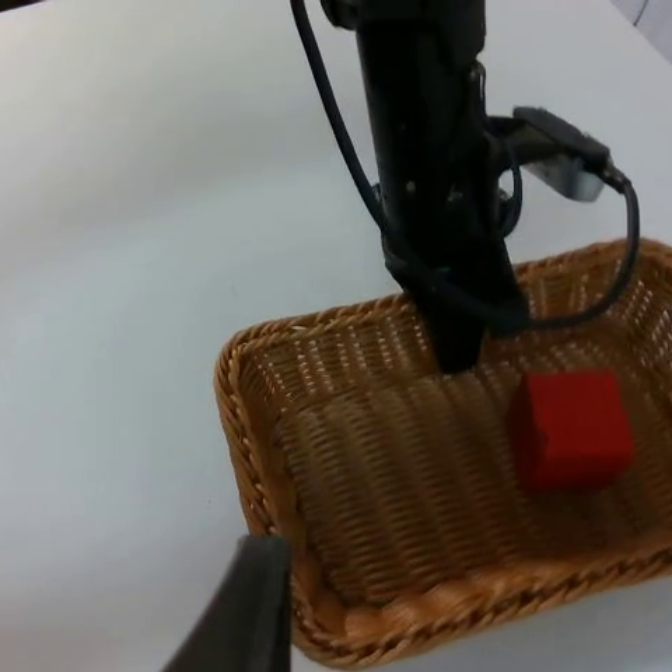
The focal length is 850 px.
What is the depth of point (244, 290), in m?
0.567
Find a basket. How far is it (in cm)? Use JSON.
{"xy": [374, 461], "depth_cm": 50.0}
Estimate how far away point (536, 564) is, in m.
0.454
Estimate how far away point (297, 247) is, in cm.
58.7
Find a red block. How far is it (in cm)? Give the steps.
Position in the image: (567, 419)
Edges: (509, 434), (630, 429)
Apparent span = √((630 − 509)² + (434 − 429)²) = 121 px
Actual span ≈ 6.7 cm
Depth = focal length × actual span / apparent span = 850 × 6.7 / 121 = 47.1 cm
